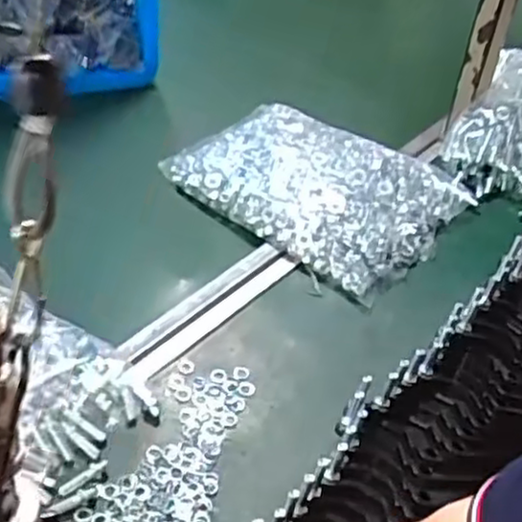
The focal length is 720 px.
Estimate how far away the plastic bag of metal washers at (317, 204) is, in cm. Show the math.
Endpoints: (160, 164), (475, 204)
True size ≈ 33.2 cm
Apparent size = √((475 - 160)² + (204 - 164)²) = 318 px
Distance from the camera = focal length · true size / apparent size = 720 · 33.2 / 318 = 75.2 cm
